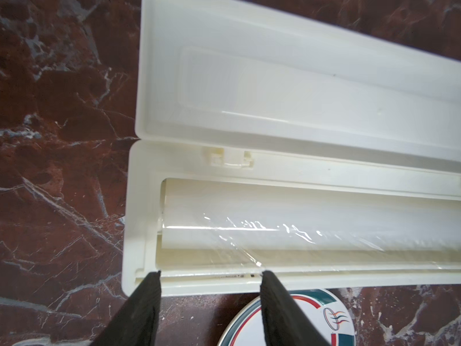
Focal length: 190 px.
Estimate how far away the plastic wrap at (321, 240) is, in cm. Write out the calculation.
Actual span ~ 5.7 cm
Edges: (319, 271), (325, 190)
Apparent span = sqrt((325 - 319)**2 + (271 - 190)**2) = 81 px
Depth = focal length * actual span / apparent span = 190 * 5.7 / 81 = 13.4 cm
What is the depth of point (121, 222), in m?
0.187
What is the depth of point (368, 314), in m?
0.260
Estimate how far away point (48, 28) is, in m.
0.162
